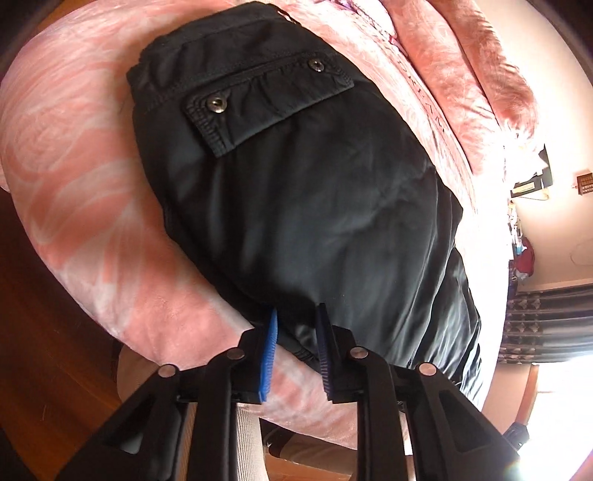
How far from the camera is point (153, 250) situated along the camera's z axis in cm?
10.6

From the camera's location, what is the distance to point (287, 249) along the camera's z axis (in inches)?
4.74

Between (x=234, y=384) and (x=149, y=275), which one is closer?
(x=234, y=384)

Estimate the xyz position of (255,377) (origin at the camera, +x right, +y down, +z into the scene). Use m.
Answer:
(-0.014, 0.044, 0.069)

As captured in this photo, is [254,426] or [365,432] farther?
[254,426]

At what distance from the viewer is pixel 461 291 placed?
23.4cm

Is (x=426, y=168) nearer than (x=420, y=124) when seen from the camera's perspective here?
Yes

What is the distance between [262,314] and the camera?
0.404ft

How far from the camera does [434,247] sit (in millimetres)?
188

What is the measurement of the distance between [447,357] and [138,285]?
0.320 metres

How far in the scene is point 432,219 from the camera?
0.184m

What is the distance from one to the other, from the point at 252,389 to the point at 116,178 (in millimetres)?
127

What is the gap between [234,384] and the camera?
65mm

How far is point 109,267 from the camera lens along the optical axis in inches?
3.61

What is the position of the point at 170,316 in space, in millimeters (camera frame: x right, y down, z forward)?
(-69, 36, 108)

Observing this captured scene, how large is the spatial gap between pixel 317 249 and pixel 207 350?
8.8cm

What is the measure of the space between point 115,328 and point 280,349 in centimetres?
10.7
